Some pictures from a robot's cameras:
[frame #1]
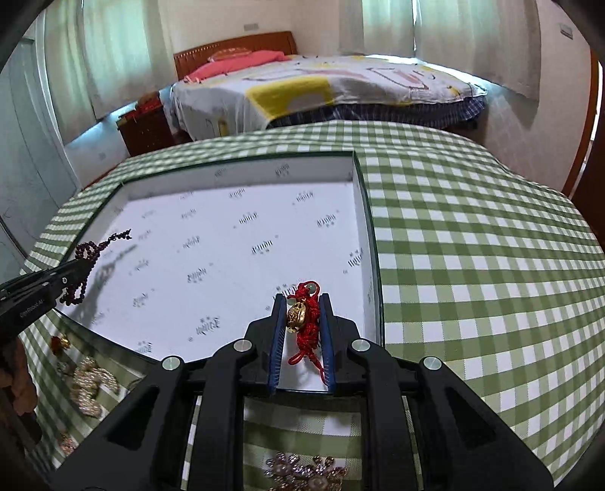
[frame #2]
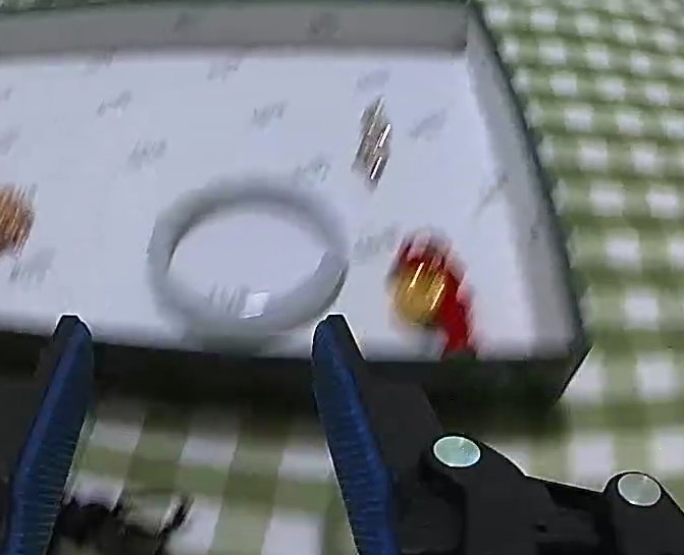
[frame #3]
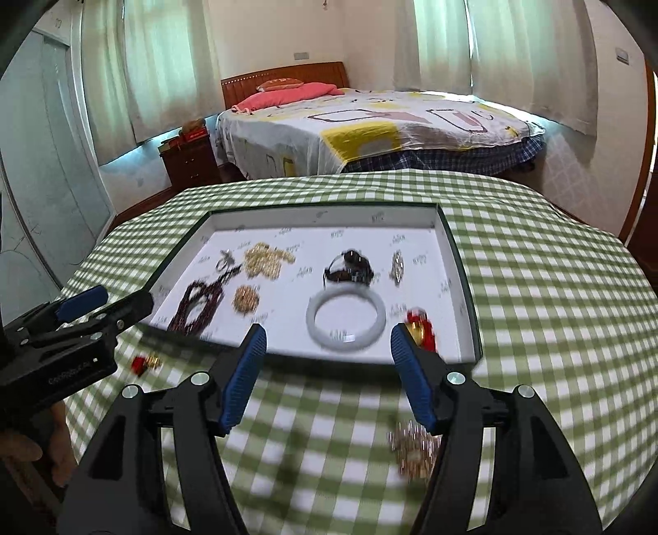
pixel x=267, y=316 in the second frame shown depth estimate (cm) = 20.4
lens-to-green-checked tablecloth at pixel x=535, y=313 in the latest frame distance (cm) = 18.9
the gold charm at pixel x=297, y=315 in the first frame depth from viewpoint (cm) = 11.5
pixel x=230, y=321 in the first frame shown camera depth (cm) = 14.5
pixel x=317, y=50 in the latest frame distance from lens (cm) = 201.2
